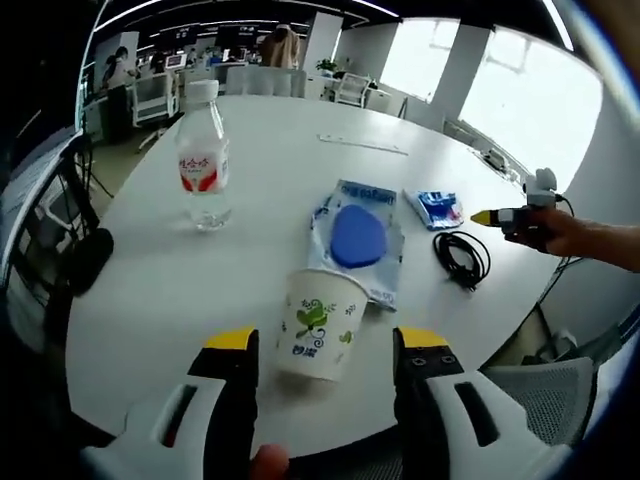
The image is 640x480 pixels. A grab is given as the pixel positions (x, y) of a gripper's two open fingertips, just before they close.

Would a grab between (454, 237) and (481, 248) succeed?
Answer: No

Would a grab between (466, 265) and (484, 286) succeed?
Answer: Yes

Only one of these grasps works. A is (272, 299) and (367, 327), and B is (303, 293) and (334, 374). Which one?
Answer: A

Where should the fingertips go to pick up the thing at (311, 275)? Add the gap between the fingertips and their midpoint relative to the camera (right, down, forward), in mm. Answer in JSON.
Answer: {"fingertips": [[268, 296], [359, 356]], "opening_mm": 90, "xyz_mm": [-11, 71, 158]}

